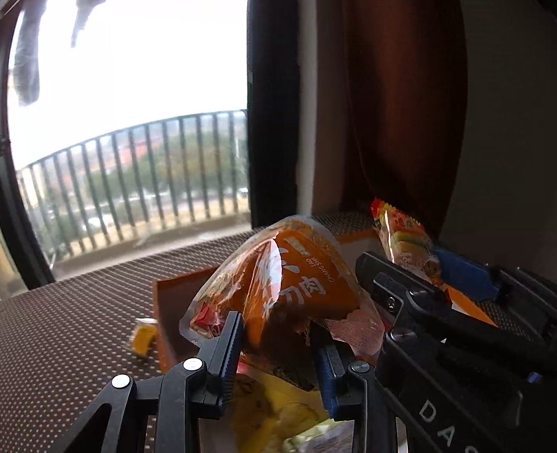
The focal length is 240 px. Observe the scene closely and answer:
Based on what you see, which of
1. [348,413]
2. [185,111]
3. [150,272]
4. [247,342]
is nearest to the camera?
[348,413]

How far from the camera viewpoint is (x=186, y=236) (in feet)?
2.25

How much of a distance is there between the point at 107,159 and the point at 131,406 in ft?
2.03

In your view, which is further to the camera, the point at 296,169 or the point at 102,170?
the point at 296,169

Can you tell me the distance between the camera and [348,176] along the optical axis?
642mm

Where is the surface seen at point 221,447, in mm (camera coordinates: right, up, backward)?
(-56, -208, -161)

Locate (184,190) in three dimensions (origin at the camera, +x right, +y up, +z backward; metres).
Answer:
(-0.252, 0.102, -0.633)

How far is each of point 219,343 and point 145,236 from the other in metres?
0.64

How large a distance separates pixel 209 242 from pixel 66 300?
33.3cm

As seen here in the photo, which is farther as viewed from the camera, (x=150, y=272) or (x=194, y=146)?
(x=194, y=146)

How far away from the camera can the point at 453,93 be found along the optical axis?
415 mm

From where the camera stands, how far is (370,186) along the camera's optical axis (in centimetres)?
61.6

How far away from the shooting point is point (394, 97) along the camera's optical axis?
0.45 meters

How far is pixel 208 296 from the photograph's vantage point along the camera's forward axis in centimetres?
13.6

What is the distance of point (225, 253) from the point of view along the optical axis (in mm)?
468

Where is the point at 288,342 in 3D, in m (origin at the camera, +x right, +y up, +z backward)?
(0.004, -0.053, -0.104)

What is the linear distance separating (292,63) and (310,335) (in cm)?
62.2

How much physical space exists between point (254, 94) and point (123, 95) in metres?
0.32

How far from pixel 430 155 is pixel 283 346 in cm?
57.4

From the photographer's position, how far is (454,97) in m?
0.42

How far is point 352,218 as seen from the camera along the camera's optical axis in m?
0.61

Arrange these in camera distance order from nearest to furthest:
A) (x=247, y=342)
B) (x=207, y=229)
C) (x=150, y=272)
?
(x=247, y=342)
(x=150, y=272)
(x=207, y=229)
